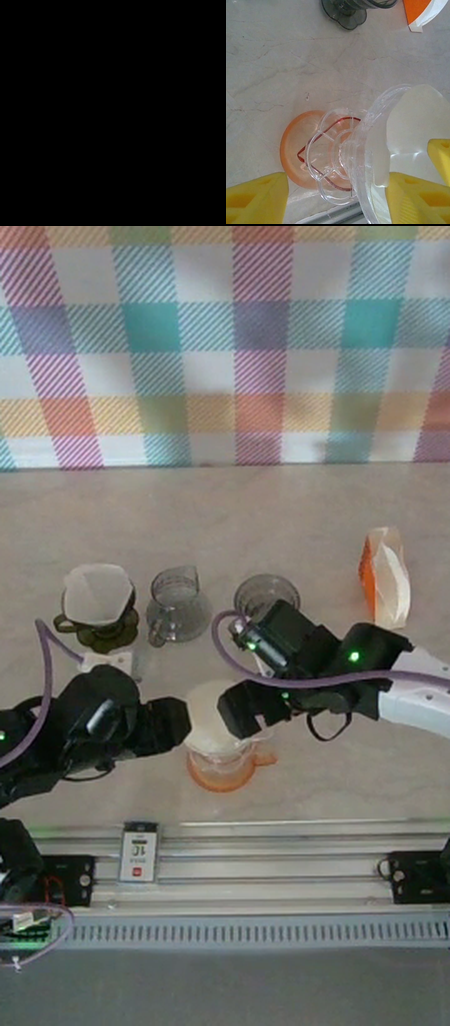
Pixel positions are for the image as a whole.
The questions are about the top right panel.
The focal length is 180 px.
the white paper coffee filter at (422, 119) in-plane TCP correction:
right: 6.6 centimetres; up: 0.6 centimetres
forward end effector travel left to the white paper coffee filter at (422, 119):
5.6 centimetres
